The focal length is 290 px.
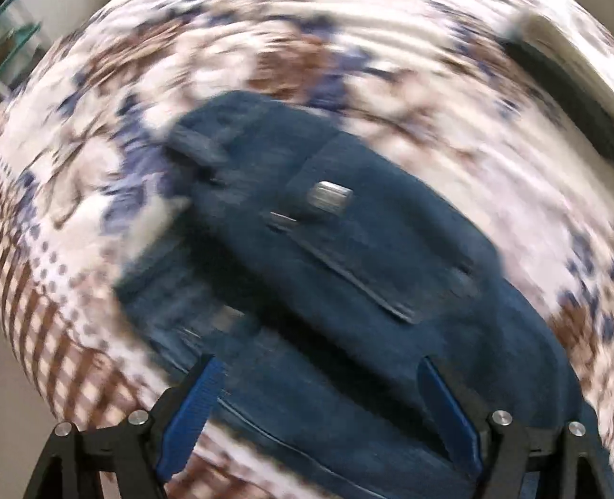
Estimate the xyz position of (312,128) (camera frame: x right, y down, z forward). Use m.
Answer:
(0.003, -0.080, 0.180)

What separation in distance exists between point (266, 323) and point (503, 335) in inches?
6.42

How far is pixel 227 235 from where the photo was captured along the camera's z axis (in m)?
0.17

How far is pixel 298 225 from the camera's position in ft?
0.54

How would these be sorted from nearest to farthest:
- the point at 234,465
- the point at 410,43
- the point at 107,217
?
1. the point at 234,465
2. the point at 107,217
3. the point at 410,43

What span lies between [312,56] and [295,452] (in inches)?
13.36

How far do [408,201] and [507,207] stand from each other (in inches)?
5.25

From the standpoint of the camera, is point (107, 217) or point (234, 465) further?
point (107, 217)

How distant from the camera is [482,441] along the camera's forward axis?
2.13 inches

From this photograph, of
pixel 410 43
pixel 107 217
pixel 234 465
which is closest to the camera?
pixel 234 465

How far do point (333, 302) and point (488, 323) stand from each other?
10.8 cm

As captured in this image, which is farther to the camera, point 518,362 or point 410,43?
point 410,43

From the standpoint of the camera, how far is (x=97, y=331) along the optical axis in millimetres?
174

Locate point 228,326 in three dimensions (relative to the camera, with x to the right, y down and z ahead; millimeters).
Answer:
(-49, 47, 172)

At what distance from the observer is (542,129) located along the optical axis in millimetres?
242

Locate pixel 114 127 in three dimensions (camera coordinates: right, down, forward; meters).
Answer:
(-0.189, -0.124, 0.222)

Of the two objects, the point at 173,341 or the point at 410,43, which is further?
the point at 410,43

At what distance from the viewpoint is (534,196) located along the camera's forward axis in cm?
22.4

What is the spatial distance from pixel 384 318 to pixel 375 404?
0.06m

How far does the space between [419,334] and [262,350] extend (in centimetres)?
9.7

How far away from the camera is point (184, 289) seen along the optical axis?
0.17m

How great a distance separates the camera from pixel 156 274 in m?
0.17

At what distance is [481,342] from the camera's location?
163 millimetres
